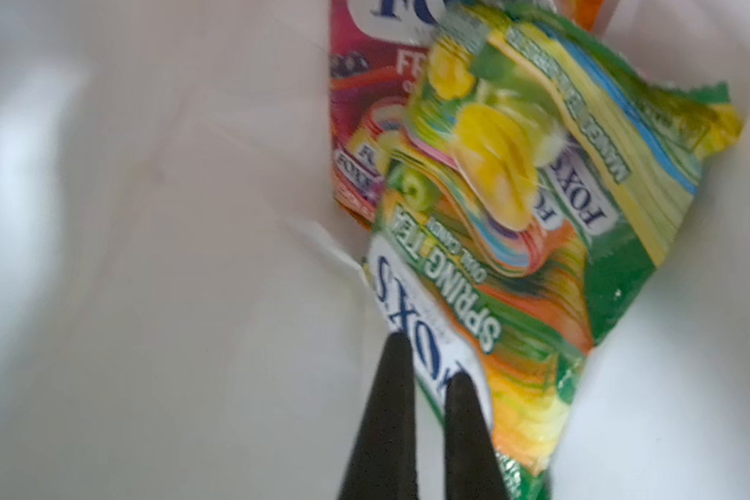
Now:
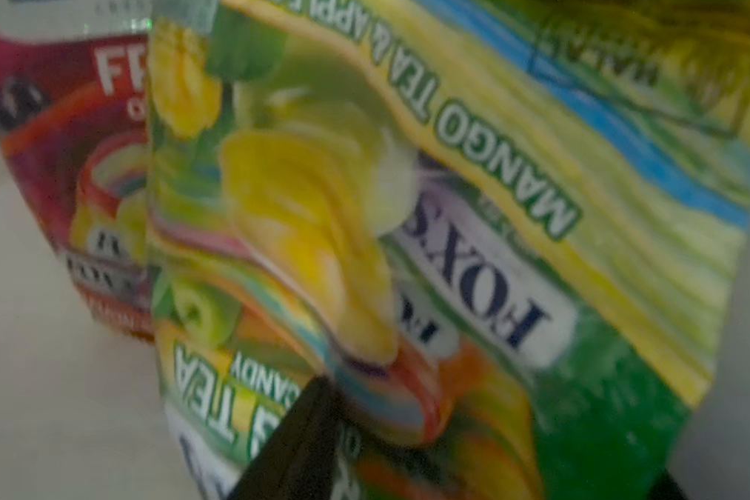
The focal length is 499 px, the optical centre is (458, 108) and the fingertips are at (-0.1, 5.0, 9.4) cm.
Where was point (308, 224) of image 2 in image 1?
[494, 158]
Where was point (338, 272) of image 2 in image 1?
[505, 183]
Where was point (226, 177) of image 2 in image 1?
[458, 124]
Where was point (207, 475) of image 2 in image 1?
[394, 278]
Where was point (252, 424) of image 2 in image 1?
[430, 254]
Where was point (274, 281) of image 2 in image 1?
[464, 184]
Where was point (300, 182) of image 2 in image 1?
[498, 137]
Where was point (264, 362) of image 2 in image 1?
[444, 225]
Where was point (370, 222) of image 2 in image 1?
[534, 160]
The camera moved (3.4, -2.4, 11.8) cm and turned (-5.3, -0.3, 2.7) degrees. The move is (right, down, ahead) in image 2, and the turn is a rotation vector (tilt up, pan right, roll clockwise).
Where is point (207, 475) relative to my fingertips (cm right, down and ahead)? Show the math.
Match in image 1: (394, 278)
Lens distortion: small
Corrected for the turn = (394, 278) rotated by (5.3, 0.3, -2.7) degrees = (405, 231)
Parallax in y = 231 - 475 = -244 px
Pixels from centre = 231 - 108 = 123 px
Depth = (focal length × move down - pixels from centre × move ahead) / parallax = (499 × (-2.4) - 123 × 11.8) / (-244) = (-1197.6 - 1451.4) / (-244) = -2649 / (-244) = 10.9 cm
Right of the camera ≈ -5.5 cm
Down from the camera ≈ 7.5 cm
Offset = (right, down, depth) - fingertips = (-5.5, 7.5, 10.9) - (-0.1, 5.0, 9.4) = (-5.4, 2.5, 1.5) cm
Between the fingers? no
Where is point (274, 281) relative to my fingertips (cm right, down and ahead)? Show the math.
Match in image 1: (464, 184)
Lens distortion: small
Corrected for the turn = (464, 184) rotated by (5.3, 0.3, -2.7) degrees = (469, 137)
Parallax in x = 469 - 274 = 195 px
Pixels from centre = 469 - 458 = 11 px
Depth = (focal length × move right - pixels from centre × move ahead) / parallax = (499 × 3.4 - 11 × 11.8) / 195 = (1696.6 - 129.8) / 195 = 1566.8 / 195 = 8.0 cm
Right of the camera ≈ -3.0 cm
Down from the camera ≈ 2.6 cm
Offset = (right, down, depth) - fingertips = (-3.0, 2.6, 8.0) - (-0.1, 5.0, 9.4) = (-2.9, -2.4, -1.4) cm
Between the fingers? no
